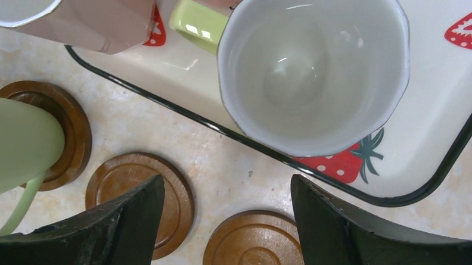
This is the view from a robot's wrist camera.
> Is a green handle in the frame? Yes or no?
yes
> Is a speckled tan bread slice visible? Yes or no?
no
